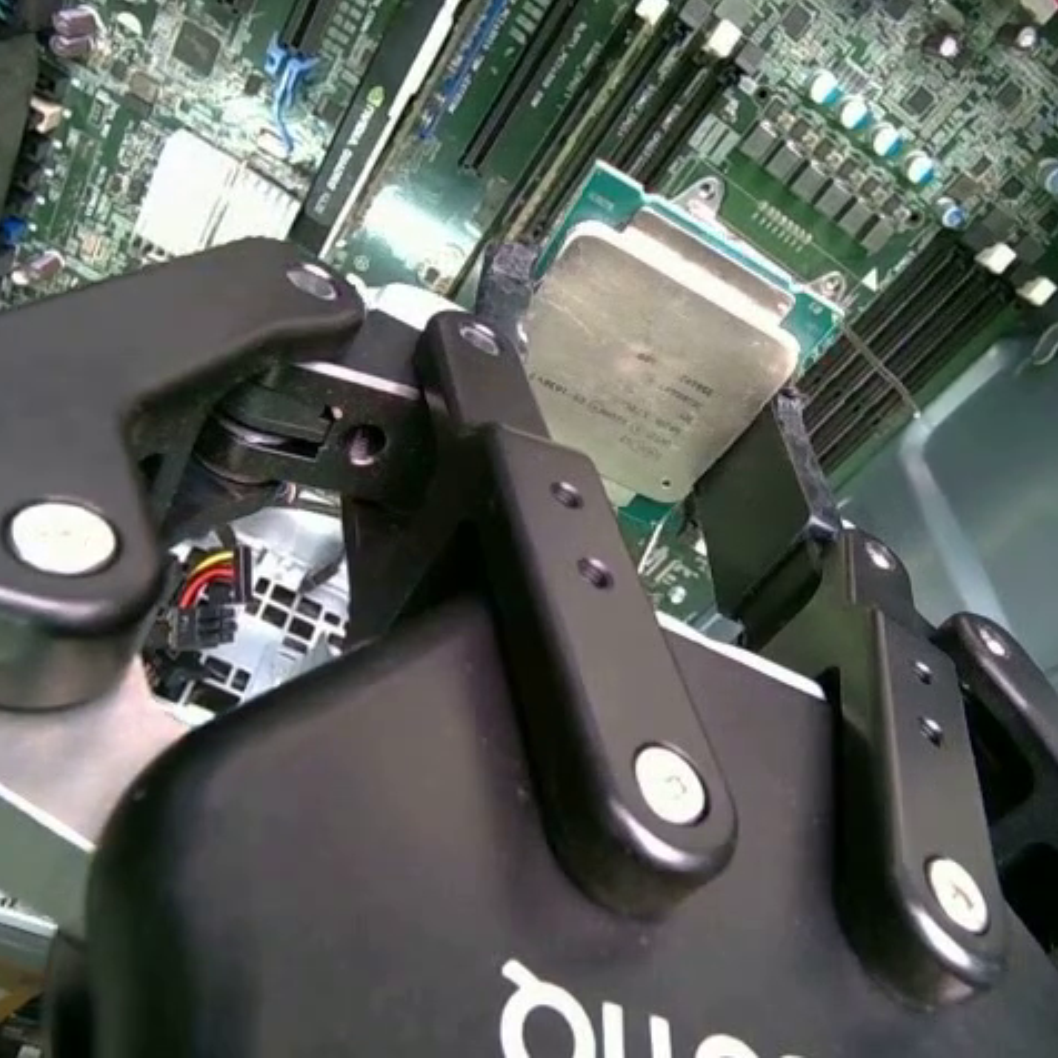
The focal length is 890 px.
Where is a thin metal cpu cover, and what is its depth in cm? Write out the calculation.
Pixel: (659, 345)
Endpoints: (541, 289), (751, 419)
Apparent size = √((751 − 541)² + (419 − 289)²) = 247 px
True size ≈ 4.2 cm
Distance = focal length × true size / apparent size = 890 × 4.2 / 247 = 15.1 cm
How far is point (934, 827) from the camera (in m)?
0.079
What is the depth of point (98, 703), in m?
0.066
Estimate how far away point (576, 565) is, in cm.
8.1
